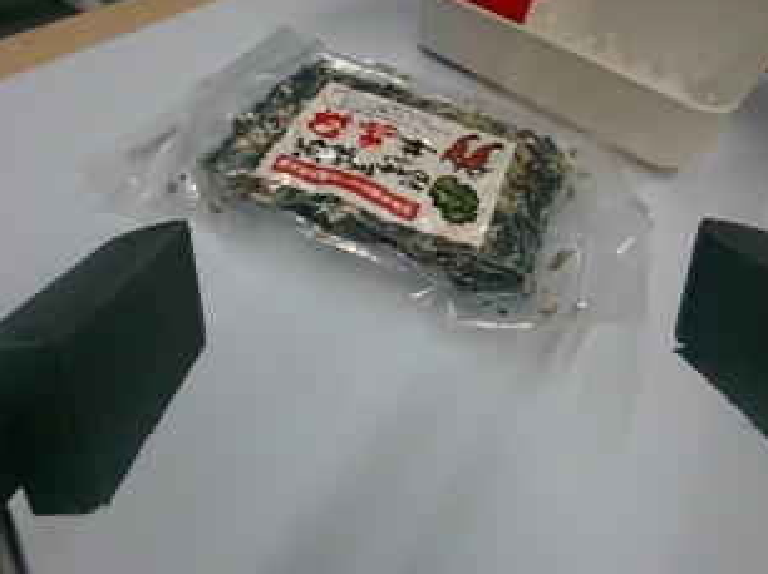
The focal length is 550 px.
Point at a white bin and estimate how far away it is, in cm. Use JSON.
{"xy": [641, 53], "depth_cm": 42.6}
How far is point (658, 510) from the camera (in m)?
0.207
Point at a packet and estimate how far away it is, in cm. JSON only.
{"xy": [307, 139], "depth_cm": 29.3}
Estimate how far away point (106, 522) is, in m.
0.175
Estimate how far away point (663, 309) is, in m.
0.275
